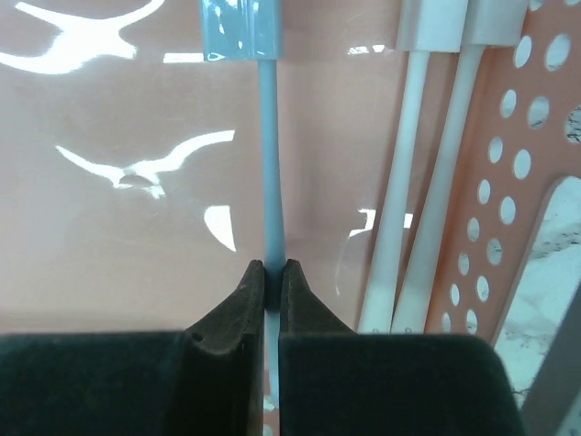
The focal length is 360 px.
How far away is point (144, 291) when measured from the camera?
0.179 metres

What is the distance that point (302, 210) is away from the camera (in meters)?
0.154

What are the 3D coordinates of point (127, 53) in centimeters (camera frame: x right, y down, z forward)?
(-6.0, -6.0, 13.1)

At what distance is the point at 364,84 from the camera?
130mm

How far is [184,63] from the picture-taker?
131mm

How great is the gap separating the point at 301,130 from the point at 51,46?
0.317 feet

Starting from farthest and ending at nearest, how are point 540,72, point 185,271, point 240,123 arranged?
point 185,271 > point 240,123 > point 540,72

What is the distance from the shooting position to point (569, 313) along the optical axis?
8.4 centimetres

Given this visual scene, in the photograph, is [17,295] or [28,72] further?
[17,295]

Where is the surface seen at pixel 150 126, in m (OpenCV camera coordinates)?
(-0.055, -0.036, 0.142)

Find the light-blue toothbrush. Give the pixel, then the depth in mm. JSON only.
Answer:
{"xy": [269, 163], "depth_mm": 114}

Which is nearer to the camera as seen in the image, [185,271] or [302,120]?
[302,120]

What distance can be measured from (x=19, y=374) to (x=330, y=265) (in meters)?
0.140

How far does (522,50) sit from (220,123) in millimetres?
102

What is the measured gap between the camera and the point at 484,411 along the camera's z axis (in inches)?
1.14

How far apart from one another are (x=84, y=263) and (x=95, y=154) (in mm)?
58

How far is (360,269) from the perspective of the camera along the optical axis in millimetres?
164

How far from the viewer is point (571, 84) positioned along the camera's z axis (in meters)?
0.085
